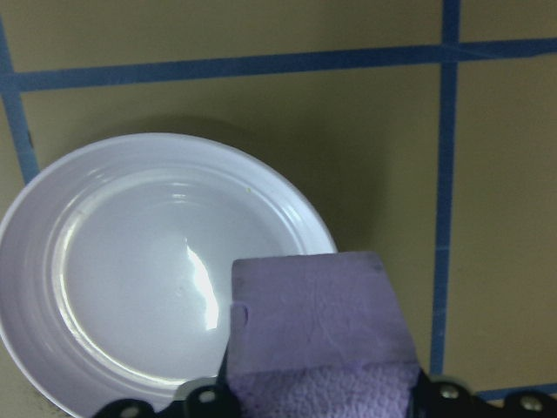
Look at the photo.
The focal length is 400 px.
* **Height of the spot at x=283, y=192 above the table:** 0.017 metres
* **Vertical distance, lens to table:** 0.233 metres
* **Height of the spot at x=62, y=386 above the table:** 0.022 metres
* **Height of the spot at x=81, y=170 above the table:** 0.020 metres
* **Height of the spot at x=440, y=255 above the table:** 0.000 metres
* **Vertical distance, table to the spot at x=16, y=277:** 0.021 metres
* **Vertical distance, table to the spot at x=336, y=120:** 0.000 metres
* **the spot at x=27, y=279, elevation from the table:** 0.017 metres
